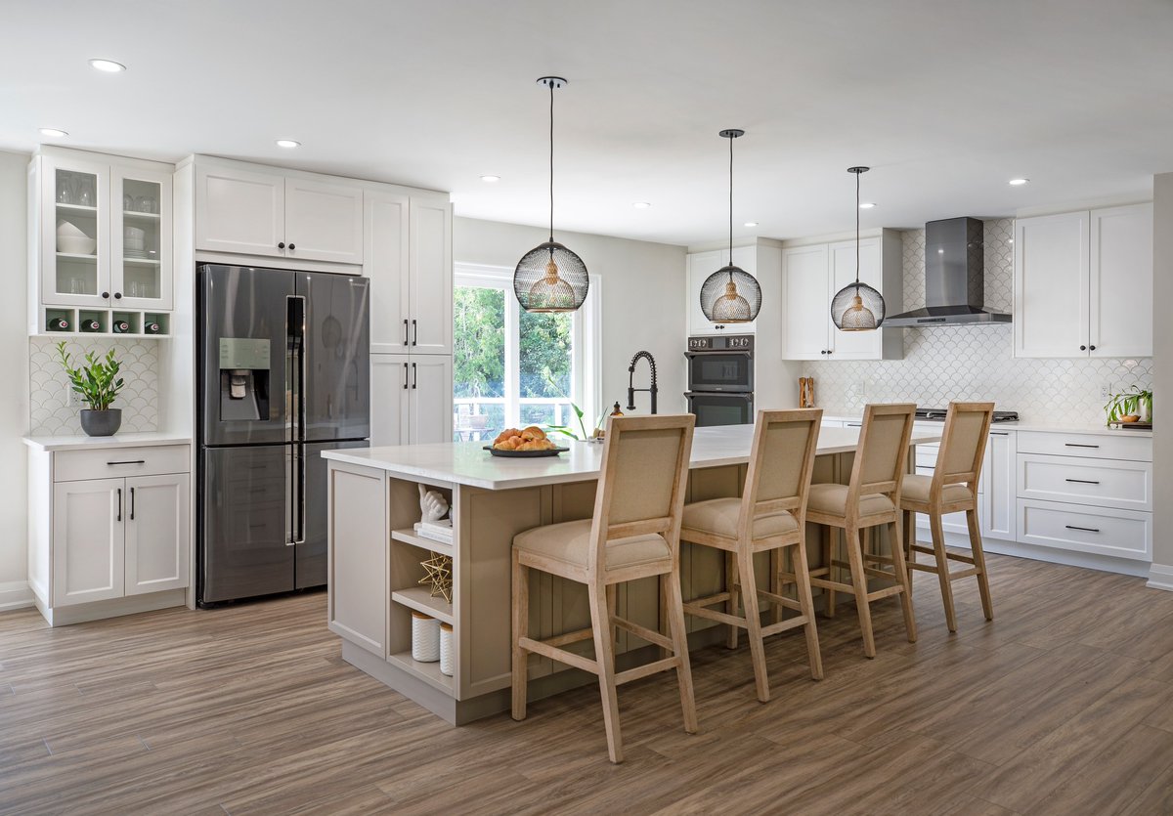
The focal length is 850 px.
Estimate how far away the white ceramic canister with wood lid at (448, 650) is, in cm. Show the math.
Edges: (447, 623), (447, 676)
True span ≈ 18.2 cm
Span in the image = 676 − 623 = 53 px
Depth = focal length × true span / span in the image = 850 × 18.2 / 53 = 291.9 cm
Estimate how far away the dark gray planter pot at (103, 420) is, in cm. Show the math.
Edges: (80, 422), (121, 422)
True span ≈ 21.2 cm
Span in the image = 121 − 80 = 41 px
Depth = focal length × true span / span in the image = 850 × 21.2 / 41 = 439.5 cm
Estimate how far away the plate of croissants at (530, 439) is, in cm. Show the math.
Edges: (486, 450), (566, 447)
True span ≈ 31.8 cm
Span in the image = √((566 − 486)² + (450 − 447)²) = 80 px
Depth = focal length × true span / span in the image = 850 × 31.8 / 80 = 337.9 cm
